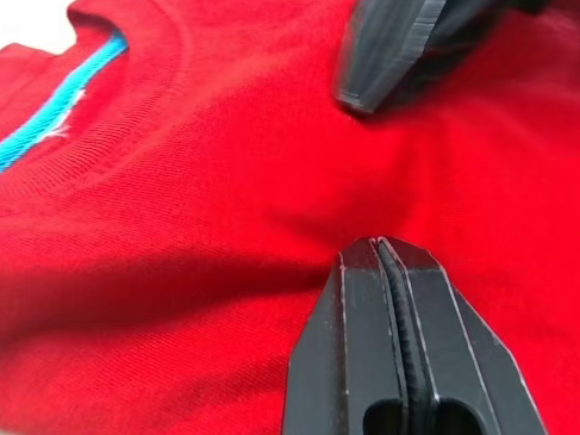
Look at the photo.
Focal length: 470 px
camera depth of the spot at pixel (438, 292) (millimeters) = 70
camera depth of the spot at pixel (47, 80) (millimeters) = 143
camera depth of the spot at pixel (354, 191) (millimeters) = 100
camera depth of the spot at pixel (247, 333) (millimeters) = 88
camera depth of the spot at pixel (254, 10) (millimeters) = 128
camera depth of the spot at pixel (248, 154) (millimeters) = 99
